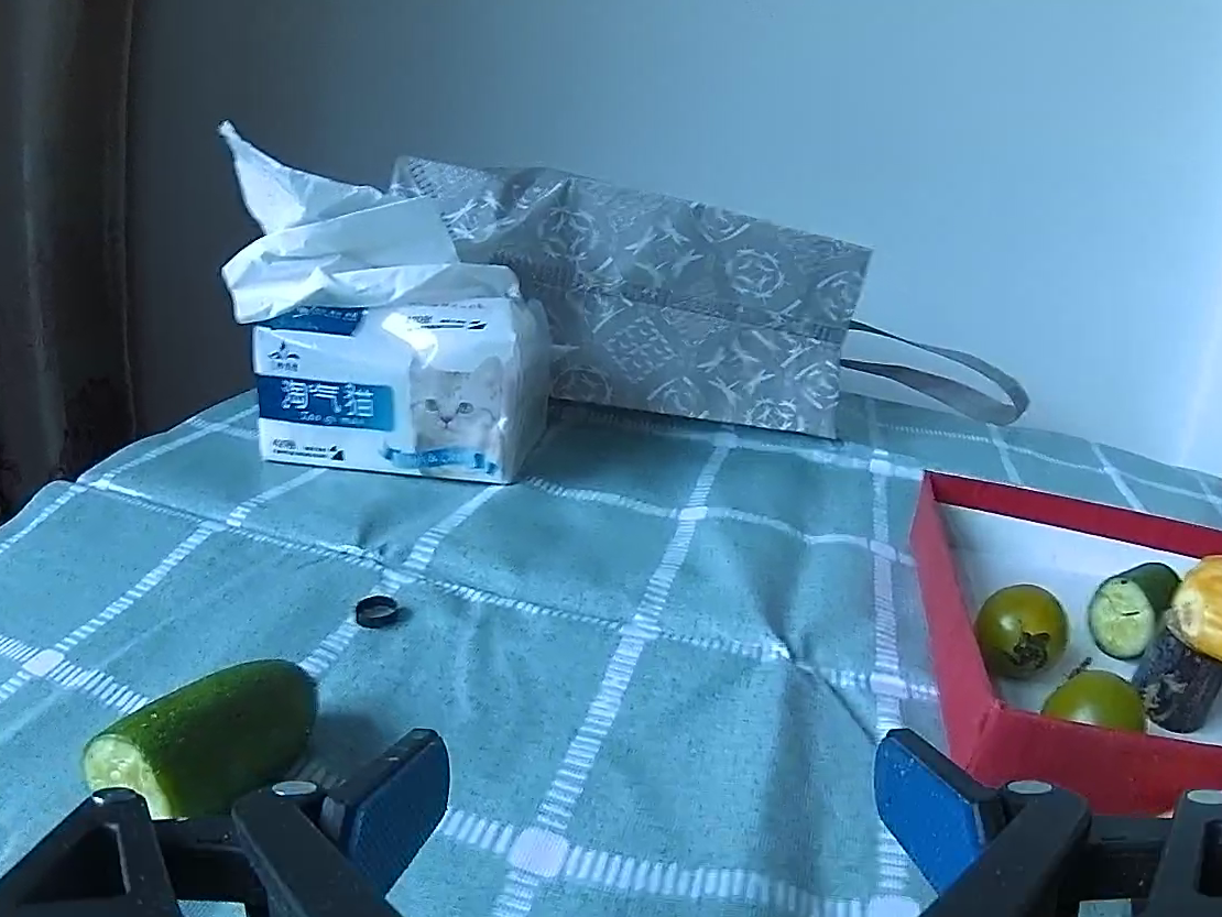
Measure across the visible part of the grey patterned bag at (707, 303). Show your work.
Actual span ≈ 12.0 cm
Edge pixels: (682, 415), (728, 212)
Span in the image = sqrt((728 - 682)^2 + (415 - 212)^2) = 208 px
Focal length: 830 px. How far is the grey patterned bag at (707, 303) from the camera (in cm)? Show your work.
Distance = focal length * actual span / span in the image = 830 * 12.0 / 208 = 47.9 cm
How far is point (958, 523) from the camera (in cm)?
36.9
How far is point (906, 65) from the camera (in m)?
0.630
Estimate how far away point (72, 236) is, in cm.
69.4
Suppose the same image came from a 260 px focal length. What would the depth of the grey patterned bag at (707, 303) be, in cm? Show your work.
Distance = focal length * actual span / span in the image = 260 * 12.0 / 208 = 15.0 cm
